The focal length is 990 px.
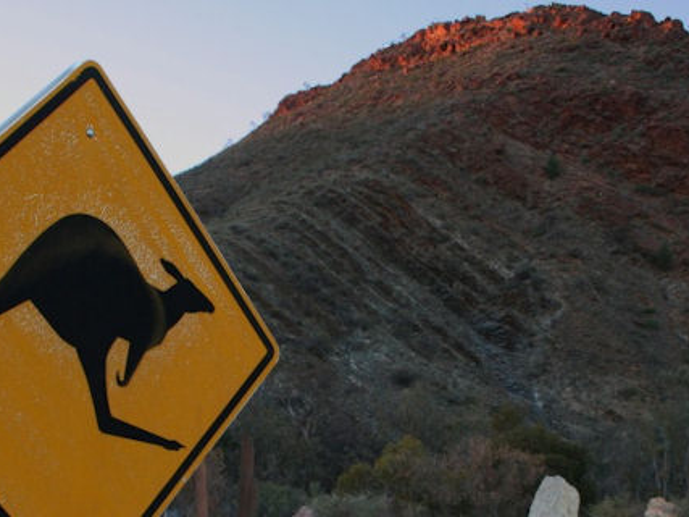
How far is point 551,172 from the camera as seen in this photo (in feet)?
142

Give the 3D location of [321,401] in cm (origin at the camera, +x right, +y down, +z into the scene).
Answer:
(-59, 371, 2572)

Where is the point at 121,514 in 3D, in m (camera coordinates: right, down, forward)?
(-0.39, 0.45, 1.72)

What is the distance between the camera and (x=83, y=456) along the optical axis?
64.2 inches

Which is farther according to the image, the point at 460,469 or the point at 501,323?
the point at 501,323

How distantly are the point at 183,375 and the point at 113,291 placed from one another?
26 centimetres

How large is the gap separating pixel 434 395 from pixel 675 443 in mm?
6761

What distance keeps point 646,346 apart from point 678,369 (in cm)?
280

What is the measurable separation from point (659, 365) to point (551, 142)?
50.8 ft

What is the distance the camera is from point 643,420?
87.9 ft

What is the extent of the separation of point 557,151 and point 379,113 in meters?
8.37

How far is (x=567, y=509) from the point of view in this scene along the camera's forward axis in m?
11.5

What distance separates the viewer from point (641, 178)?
146ft

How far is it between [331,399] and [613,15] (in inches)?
1603

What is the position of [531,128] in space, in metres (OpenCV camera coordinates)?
(8.62, -5.99, 46.00)

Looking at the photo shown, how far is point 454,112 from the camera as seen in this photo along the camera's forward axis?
145 feet

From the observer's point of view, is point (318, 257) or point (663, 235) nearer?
point (318, 257)

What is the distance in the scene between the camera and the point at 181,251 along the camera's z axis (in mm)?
1946

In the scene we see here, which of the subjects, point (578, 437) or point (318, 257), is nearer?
point (578, 437)

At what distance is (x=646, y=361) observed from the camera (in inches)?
1297

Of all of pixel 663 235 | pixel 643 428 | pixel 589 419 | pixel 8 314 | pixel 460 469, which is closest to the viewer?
pixel 8 314

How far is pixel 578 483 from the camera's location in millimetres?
19523

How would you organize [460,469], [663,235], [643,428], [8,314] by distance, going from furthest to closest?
[663,235]
[643,428]
[460,469]
[8,314]
